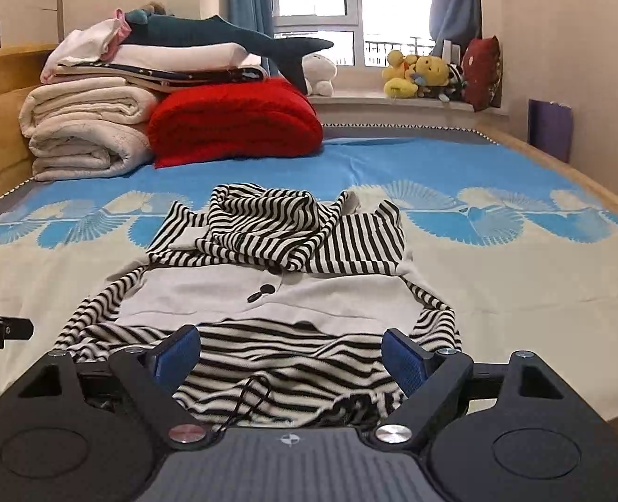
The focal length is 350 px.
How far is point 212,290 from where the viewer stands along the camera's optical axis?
473 mm

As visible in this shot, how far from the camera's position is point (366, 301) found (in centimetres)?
44.4

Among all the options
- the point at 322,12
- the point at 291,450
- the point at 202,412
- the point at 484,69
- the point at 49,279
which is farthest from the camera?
the point at 322,12

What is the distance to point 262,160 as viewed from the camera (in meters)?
1.108

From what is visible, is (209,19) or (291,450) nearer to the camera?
(291,450)

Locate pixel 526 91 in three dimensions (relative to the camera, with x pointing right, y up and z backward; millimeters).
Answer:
(1075, 775, -1347)

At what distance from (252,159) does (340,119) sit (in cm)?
61.4

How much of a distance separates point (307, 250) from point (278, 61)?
0.951 metres

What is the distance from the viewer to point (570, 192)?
82.4cm

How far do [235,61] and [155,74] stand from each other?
29.2 cm

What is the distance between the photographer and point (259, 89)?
1.056 meters

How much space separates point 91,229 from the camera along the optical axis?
691 millimetres

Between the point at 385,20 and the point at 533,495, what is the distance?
2.635 meters

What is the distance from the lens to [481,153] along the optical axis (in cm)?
116.3

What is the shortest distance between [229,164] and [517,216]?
849 millimetres

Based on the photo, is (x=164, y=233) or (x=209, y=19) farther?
(x=209, y=19)

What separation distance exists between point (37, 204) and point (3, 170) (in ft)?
1.201

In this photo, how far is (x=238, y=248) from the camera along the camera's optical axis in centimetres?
53.5

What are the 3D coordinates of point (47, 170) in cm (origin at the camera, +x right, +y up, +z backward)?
(-103.6, 32.5, -108.3)

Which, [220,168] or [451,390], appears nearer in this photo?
[451,390]

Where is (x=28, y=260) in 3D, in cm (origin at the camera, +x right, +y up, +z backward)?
(-60.2, -2.0, -57.9)

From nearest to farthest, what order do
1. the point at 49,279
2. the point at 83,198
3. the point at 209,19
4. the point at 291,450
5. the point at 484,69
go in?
the point at 291,450
the point at 49,279
the point at 83,198
the point at 209,19
the point at 484,69

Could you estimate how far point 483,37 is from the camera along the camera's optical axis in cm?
149.6
